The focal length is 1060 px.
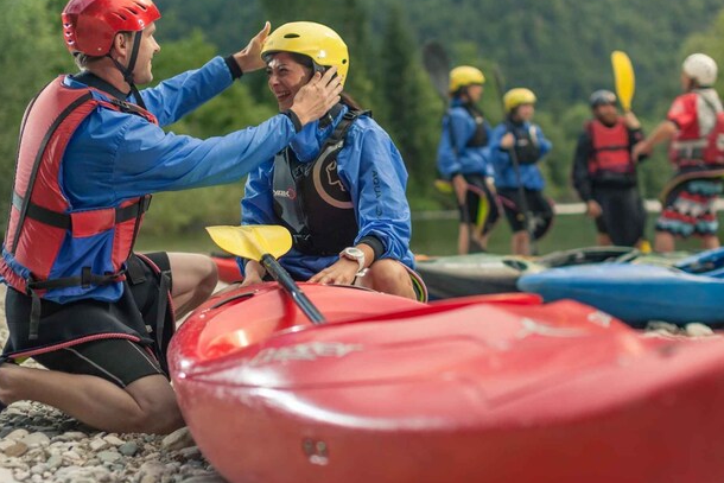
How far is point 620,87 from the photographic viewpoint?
9.41 meters

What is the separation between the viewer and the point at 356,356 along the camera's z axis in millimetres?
2242

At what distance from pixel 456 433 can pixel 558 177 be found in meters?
57.6

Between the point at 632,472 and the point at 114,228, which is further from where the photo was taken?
the point at 114,228

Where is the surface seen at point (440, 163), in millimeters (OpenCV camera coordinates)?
(763, -757, 10268)

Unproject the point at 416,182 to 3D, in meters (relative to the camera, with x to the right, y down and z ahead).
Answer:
(2.42, -2.66, 47.63)

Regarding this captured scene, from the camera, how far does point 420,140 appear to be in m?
48.1

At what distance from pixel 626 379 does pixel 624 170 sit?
766 cm

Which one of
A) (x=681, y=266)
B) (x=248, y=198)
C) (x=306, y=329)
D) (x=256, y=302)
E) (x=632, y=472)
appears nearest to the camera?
(x=632, y=472)

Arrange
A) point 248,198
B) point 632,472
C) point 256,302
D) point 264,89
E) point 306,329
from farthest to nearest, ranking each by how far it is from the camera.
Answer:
point 264,89
point 248,198
point 256,302
point 306,329
point 632,472

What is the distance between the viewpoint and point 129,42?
3599 mm

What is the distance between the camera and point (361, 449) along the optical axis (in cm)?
202

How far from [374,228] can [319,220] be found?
308mm

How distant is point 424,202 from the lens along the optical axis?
148ft

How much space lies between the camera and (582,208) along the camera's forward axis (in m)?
31.8

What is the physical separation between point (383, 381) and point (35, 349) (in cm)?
180

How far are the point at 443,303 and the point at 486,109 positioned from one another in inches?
2199

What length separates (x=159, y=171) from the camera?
343 centimetres

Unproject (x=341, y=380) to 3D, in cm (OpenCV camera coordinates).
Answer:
(-4, 28, 216)

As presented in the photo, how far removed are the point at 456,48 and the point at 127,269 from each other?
67352 millimetres

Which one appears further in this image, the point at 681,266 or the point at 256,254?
the point at 681,266

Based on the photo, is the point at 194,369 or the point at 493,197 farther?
the point at 493,197

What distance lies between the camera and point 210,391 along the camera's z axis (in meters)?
2.54
